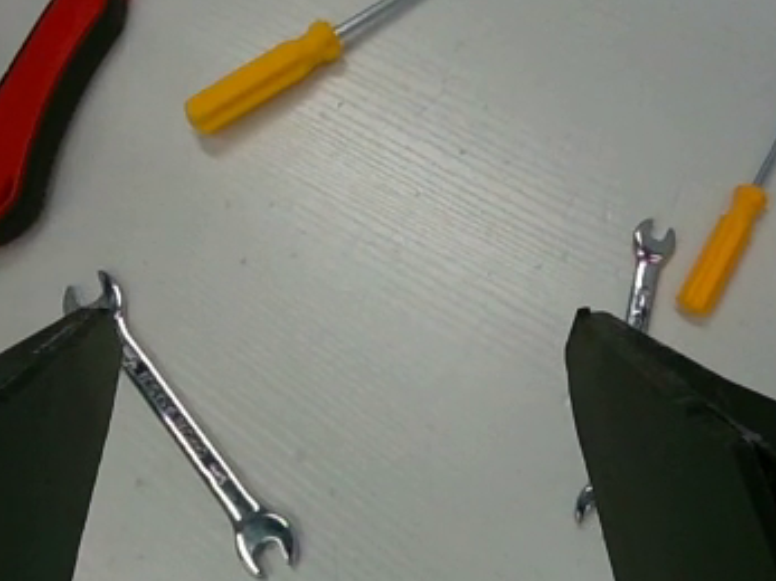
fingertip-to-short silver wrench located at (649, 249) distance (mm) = 193
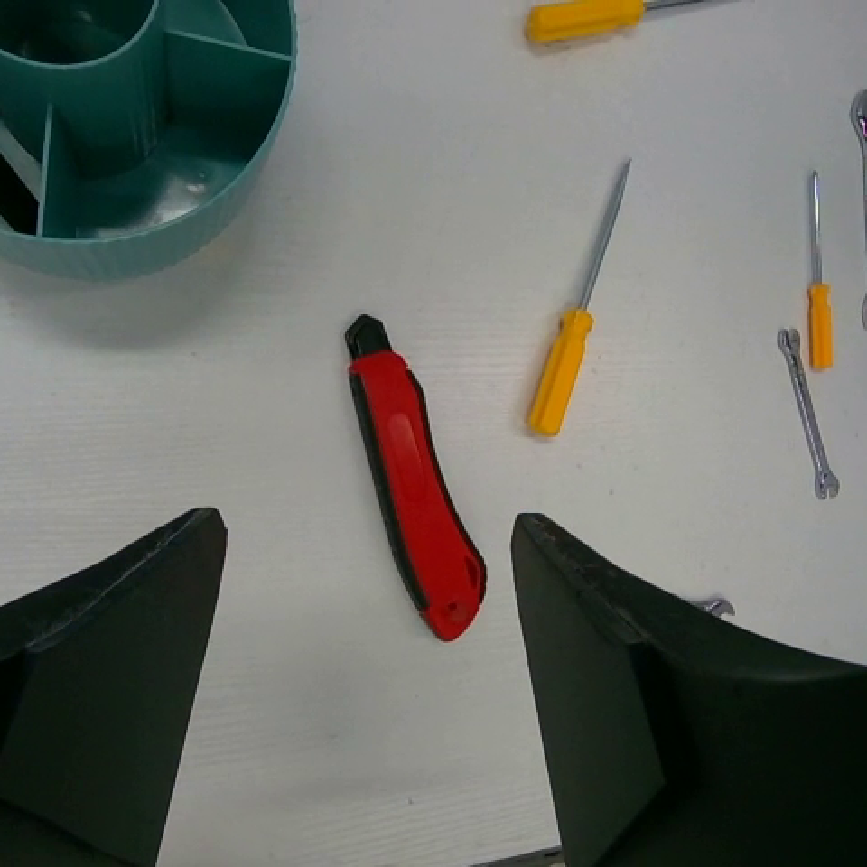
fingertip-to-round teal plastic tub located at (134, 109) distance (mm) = 176
